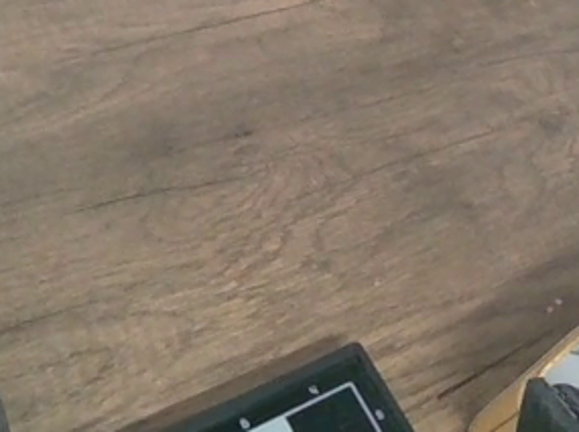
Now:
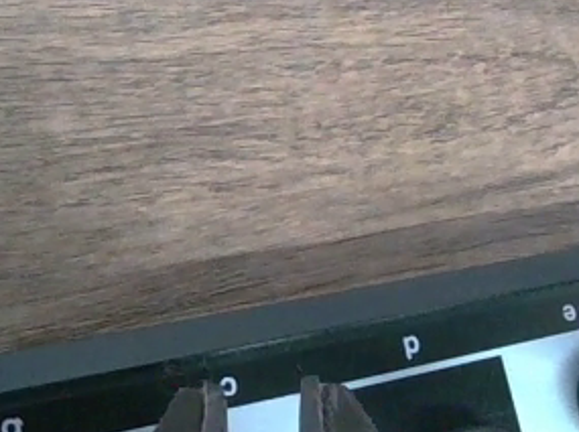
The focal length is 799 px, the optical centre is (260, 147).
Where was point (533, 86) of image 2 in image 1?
[84, 370]
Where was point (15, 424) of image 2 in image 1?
out of view
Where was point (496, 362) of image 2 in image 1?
out of view
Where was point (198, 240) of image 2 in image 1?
out of view
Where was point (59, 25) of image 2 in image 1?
out of view
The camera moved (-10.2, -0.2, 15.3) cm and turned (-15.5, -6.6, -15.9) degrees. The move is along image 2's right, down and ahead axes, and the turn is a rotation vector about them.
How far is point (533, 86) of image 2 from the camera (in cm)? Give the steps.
Same point in image 1: (84, 370)
Lens distortion: small
Without the rotation = (84, 370) rotated by (15.5, 6.6, 15.9) degrees = (159, 108)
Disparity in x = 159 − 533 = -374 px
Pixels from centre = 159 − 260 = -101 px
Depth = (focal length × move right − pixels from centre × move ahead) / disparity = (799 × (-10.2) − (-101) × 15.3) / (-374) = (-8149.8 − (-1545.3)) / (-374) = -6604.5 / (-374) = 17.7 cm
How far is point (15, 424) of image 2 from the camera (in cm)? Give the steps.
Same point in image 1: out of view, so can't triangulate
Depth by eye ≈ 11.2 cm
